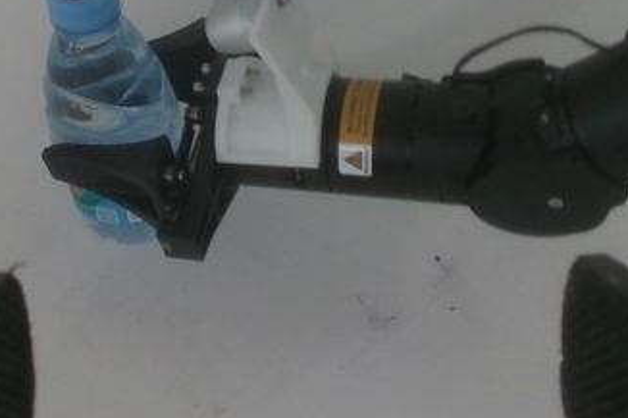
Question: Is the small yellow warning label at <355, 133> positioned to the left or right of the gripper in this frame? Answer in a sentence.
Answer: With the gripper as reference, the small yellow warning label at <355, 133> sits to the right.

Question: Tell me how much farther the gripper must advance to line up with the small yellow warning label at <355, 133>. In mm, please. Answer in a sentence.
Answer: Along the tool axis, the small yellow warning label at <355, 133> sits beyond the tool tip by 245mm.

